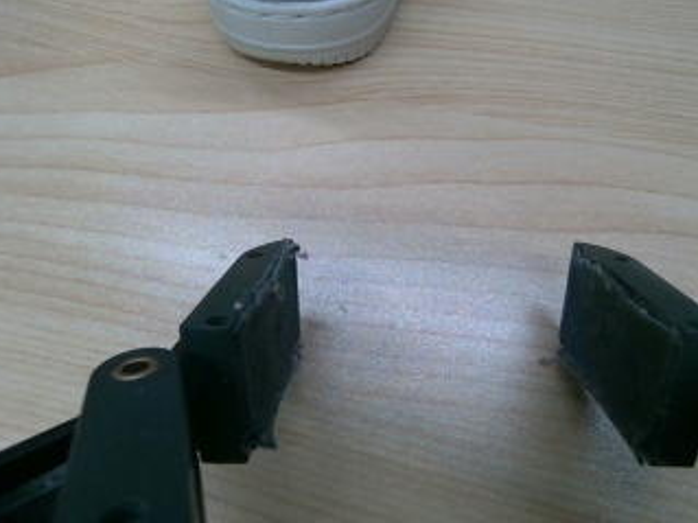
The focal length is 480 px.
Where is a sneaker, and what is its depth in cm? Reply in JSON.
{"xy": [305, 31], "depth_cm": 13.7}
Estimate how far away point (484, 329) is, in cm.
10.9
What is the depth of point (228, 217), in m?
0.123
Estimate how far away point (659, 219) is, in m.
0.124
